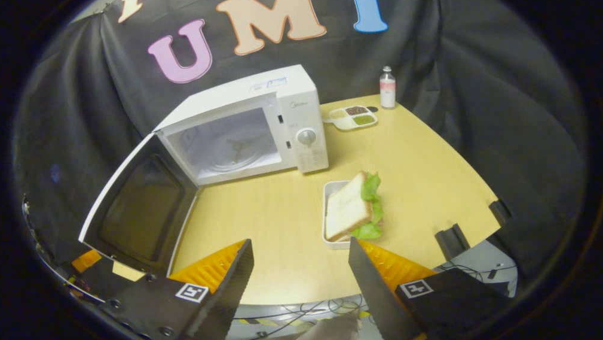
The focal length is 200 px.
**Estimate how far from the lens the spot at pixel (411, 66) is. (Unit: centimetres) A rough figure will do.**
Its depth is about 65 centimetres.

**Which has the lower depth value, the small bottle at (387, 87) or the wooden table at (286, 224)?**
Closer: the wooden table

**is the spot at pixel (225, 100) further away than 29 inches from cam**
No.

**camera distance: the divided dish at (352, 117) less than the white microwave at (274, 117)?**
No.

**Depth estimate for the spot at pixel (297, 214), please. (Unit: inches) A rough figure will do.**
Depth: 17 inches.

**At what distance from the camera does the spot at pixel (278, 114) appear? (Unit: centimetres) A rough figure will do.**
It's roughly 40 centimetres from the lens.

